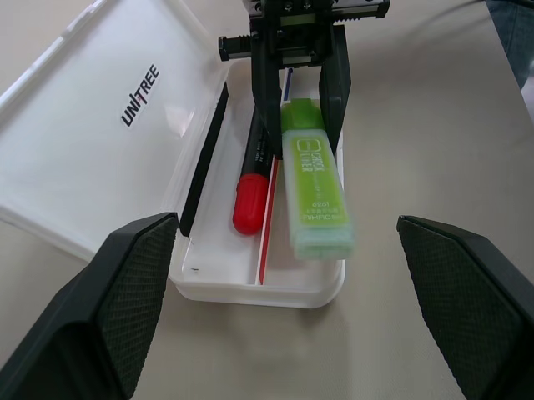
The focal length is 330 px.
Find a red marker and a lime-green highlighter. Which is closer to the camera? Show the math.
Red marker: pixel (253, 187), depth ≈ 19.4 cm
Lime-green highlighter: pixel (321, 231), depth ≈ 13.2 cm
Compare the depths: 13.2 < 19.4
Closer to the camera: lime-green highlighter
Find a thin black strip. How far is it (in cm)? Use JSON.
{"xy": [203, 166], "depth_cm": 21.8}
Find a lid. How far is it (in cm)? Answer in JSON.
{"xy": [104, 121], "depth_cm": 16.7}
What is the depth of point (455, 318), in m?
0.072
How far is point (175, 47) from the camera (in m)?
0.224
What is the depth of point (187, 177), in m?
0.205
